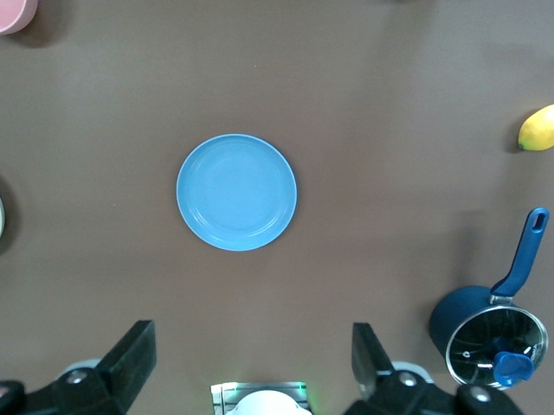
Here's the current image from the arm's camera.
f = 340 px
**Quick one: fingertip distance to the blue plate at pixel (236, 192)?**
Looks like 419 mm.

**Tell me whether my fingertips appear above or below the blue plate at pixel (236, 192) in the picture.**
The fingertips appear below the blue plate at pixel (236, 192) in the picture.

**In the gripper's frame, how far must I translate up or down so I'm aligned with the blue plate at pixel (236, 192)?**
It's 40 mm up.

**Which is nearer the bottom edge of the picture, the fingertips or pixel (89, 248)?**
The fingertips are nearer the bottom of the picture than pixel (89, 248).

